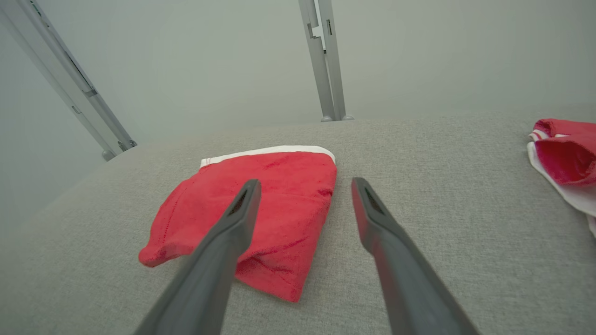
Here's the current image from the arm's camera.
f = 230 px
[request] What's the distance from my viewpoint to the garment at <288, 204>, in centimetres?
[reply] approximately 19.9 cm
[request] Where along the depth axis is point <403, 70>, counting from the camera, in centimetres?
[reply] approximately 58.6 cm
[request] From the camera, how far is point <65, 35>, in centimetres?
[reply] approximately 85.7 cm
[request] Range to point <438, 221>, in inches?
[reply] approximately 7.8 in
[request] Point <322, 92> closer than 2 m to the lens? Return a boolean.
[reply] true
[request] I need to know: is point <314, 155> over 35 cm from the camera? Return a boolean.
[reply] false
